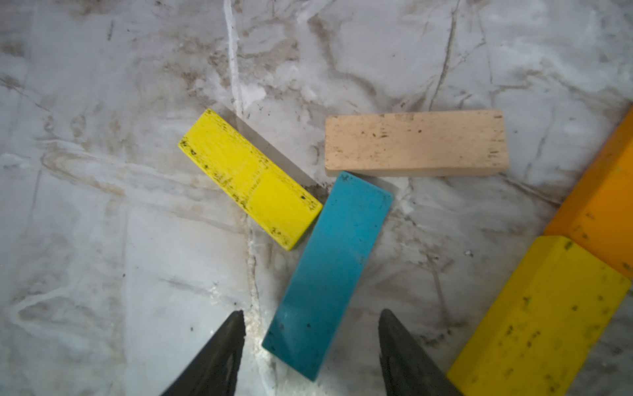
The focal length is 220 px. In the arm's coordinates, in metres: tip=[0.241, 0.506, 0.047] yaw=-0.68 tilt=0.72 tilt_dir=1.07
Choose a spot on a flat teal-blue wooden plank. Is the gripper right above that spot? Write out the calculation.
Flat teal-blue wooden plank: at (331, 261)
Where the gripper would land: (316, 317)
Offset right in the image ≈ 0.008 m
Offset up in the image ≈ 0.024 m
Image right, in the arm's axes = (cos(yaw), sin(yaw)) = (cos(-0.68), sin(-0.68)) = (0.778, -0.629)
Image up, in the arm's axes = (-sin(yaw), cos(yaw)) = (0.629, 0.778)
Move = offset right * image right + offset up * image up = 0.008 * (0.778, -0.629) + 0.024 * (0.629, 0.778) = (0.021, 0.014) m
New position = tip + move = (0.241, 0.506) + (0.021, 0.014) = (0.262, 0.520) m
Length of the move = sqrt(0.021^2 + 0.014^2) = 0.025 m
Lined up (within 0.02 m)? 0.025 >= 0.02, so no
